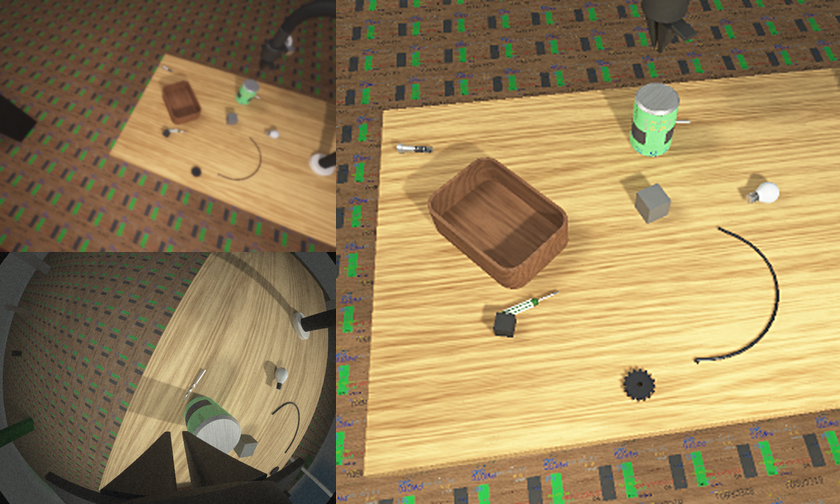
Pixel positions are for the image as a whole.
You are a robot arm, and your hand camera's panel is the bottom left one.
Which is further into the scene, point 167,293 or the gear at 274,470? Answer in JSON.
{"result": "point 167,293"}
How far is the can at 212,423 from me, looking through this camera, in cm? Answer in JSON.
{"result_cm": 14.1}
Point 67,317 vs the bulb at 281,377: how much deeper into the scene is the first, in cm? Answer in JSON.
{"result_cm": 85.8}
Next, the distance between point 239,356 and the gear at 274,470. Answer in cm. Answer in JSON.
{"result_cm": 47.7}
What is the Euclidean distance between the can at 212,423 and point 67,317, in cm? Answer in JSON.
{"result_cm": 177.5}
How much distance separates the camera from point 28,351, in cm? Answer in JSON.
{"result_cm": 113.2}
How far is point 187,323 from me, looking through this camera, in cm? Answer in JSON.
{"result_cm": 23.7}
